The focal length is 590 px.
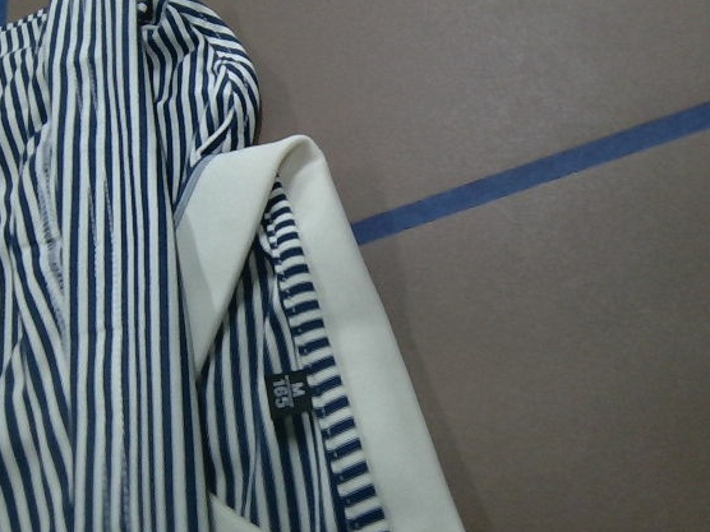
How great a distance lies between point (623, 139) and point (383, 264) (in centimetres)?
9.5

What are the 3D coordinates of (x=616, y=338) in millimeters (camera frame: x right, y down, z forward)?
(81, 23, 180)

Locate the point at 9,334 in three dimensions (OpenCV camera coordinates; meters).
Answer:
(-0.135, 0.027, 0.236)

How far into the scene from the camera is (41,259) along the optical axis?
240mm

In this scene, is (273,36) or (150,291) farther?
(273,36)

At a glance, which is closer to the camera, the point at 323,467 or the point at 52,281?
the point at 323,467

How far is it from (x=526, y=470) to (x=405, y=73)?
0.16 m

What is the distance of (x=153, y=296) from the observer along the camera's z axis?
200mm

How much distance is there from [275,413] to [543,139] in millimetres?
134

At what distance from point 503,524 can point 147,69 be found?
0.704 ft

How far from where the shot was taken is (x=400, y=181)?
8.75 inches

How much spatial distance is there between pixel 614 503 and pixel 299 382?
98mm

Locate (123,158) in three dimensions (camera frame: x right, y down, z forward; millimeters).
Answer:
(-87, -41, 226)

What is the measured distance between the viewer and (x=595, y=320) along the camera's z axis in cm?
18.4

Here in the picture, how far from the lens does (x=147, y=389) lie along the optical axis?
186 millimetres

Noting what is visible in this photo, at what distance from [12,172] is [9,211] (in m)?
0.02

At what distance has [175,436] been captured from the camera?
0.18 m

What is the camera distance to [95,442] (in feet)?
0.59

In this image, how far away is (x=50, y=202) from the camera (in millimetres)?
236

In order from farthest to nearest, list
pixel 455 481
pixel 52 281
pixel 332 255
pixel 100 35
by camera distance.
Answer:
pixel 100 35 > pixel 52 281 > pixel 332 255 > pixel 455 481

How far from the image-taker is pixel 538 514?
166mm

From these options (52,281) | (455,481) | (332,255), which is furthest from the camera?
(52,281)

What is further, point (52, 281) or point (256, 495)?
point (52, 281)
